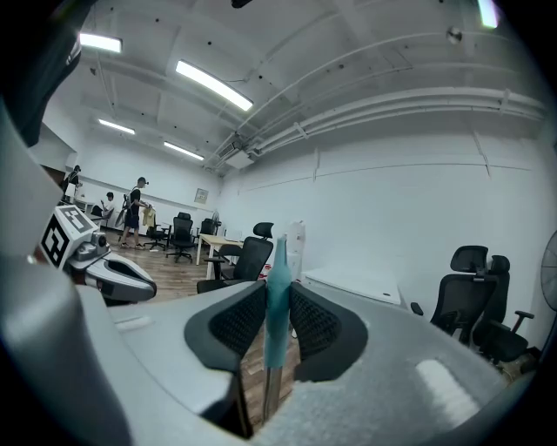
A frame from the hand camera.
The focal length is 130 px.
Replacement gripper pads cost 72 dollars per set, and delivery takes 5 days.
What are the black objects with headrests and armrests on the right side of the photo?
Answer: Office chairs
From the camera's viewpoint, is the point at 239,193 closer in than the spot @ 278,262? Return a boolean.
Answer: False
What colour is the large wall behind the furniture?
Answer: The large wall is white.
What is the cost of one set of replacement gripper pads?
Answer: One set of replacement gripper pads costs 72 dollars.
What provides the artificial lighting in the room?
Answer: The room is lit by long, bright light fixtures on the ceiling.
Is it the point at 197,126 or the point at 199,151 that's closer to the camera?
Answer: The closer one is the point at 197,126.
